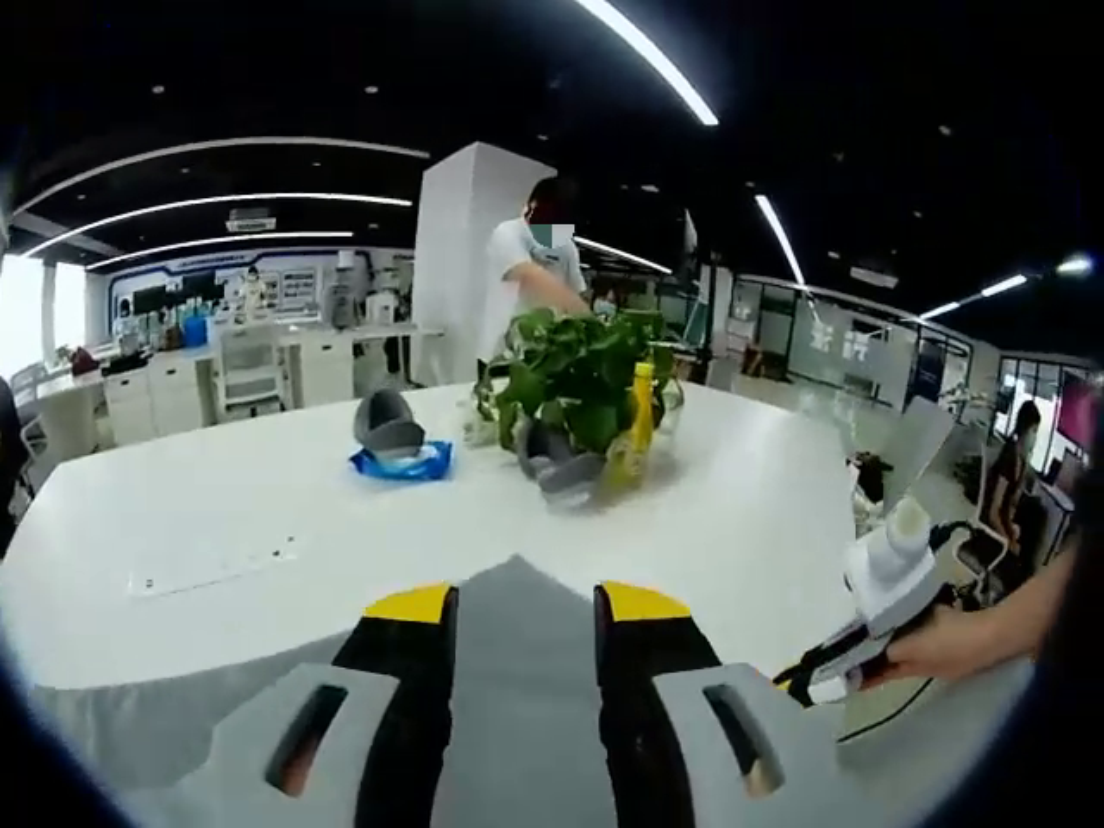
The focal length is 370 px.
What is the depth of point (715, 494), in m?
0.602
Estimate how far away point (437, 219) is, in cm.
322.5
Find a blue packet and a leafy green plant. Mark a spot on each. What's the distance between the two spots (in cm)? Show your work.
Blue packet: at (432, 464), depth ≈ 57.8 cm
Leafy green plant: at (573, 363), depth ≈ 57.3 cm
Difference across the image ≈ 28.1 cm
Depth difference = 57.8 - 57.3 = 0.5 cm
Distance = √(difference across the image² + depth difference²) = √(28.1² + 0.5²) = 28.1 cm
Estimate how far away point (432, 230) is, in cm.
330.4
